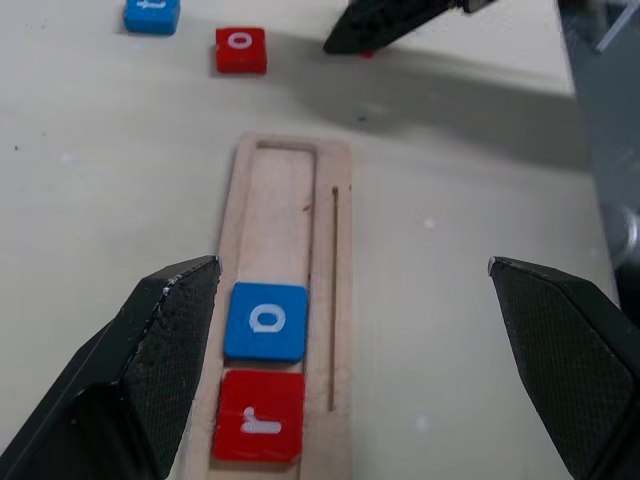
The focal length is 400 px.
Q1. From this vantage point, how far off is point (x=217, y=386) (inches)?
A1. 5.9 inches

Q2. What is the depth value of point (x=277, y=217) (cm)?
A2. 19.0 centimetres

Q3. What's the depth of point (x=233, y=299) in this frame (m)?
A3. 0.162 metres

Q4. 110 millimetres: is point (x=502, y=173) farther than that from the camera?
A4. Yes

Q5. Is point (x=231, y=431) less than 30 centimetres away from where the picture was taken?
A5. Yes

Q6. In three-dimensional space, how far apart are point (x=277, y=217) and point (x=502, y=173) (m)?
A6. 0.127 metres

